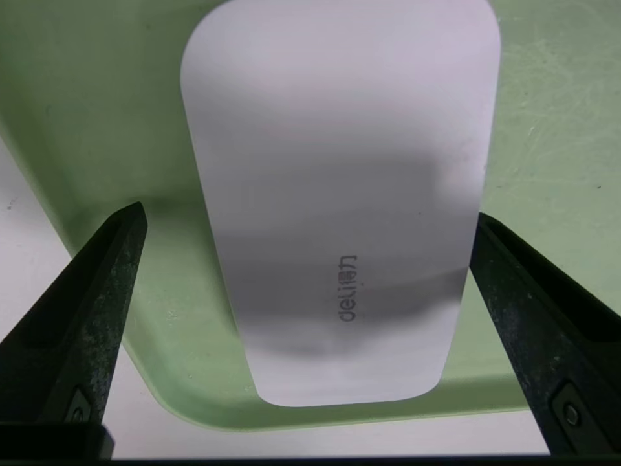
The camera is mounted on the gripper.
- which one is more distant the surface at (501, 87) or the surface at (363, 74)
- the surface at (501, 87)
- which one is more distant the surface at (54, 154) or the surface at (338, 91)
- the surface at (54, 154)
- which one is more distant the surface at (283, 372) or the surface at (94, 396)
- the surface at (283, 372)
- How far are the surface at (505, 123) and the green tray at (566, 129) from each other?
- 17mm
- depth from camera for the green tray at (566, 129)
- 121mm
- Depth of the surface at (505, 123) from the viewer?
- 118mm
